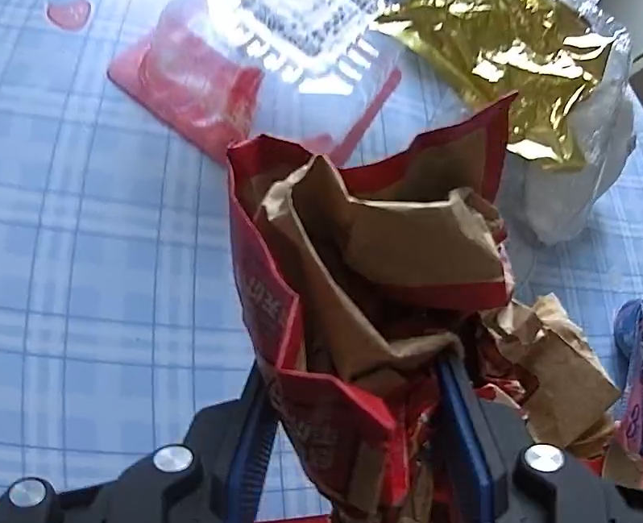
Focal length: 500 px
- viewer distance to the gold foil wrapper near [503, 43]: 10.1 inches
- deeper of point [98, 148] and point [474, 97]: point [474, 97]
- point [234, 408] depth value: 3.7 inches
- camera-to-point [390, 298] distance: 4.0 inches
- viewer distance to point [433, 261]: 3.9 inches
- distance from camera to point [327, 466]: 3.7 inches
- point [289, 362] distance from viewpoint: 3.4 inches
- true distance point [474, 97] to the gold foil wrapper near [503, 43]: 2.0 inches
